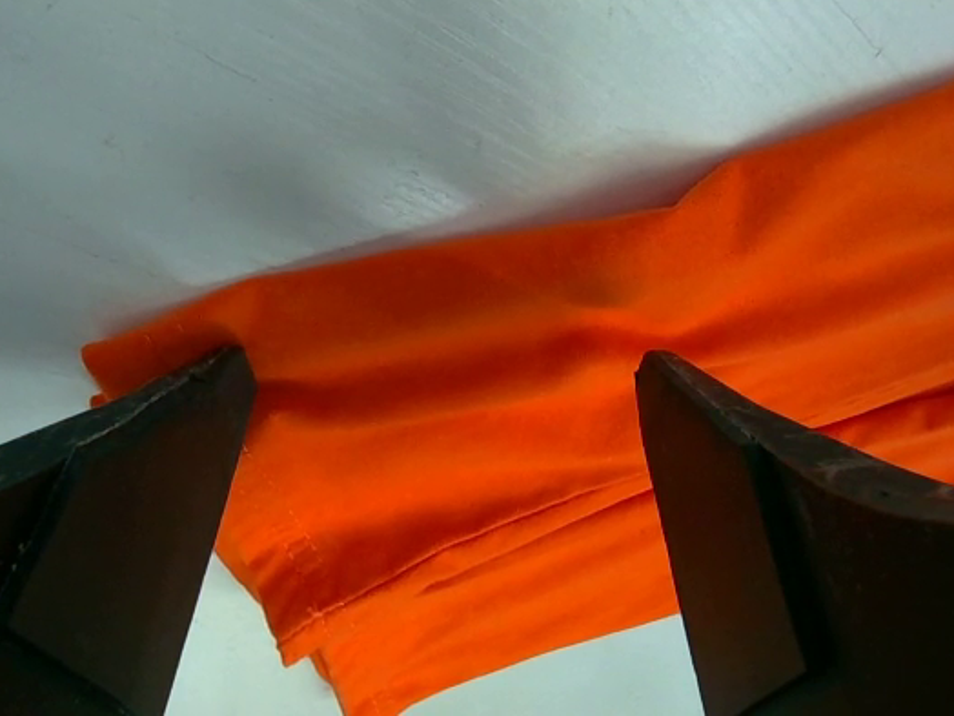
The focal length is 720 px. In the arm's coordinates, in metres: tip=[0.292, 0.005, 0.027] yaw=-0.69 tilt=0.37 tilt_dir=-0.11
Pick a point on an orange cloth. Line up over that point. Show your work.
Orange cloth: at (439, 520)
Going straight down, the gripper lands at: (432, 347)
Error right in the image ≈ 0.000 m
Error up in the image ≈ -0.066 m
Image right, in the arm's axes = (cos(yaw), sin(yaw)) = (cos(-0.69), sin(-0.69)) = (0.771, -0.637)
Image up, in the arm's axes = (-sin(yaw), cos(yaw)) = (0.637, 0.771)
Move = error right × image right + error up × image up = 0.000 × (0.771, -0.637) + (-0.066) × (0.637, 0.771) = (-0.042, -0.051) m
Target = tip + move = (0.292, 0.005) + (-0.042, -0.051) = (0.250, -0.046) m
Length of the move = √((-0.042)² + (-0.051)²) = 0.066 m
Lined up before the move (within 0.02 m)? 0.066 ≥ 0.02, so no
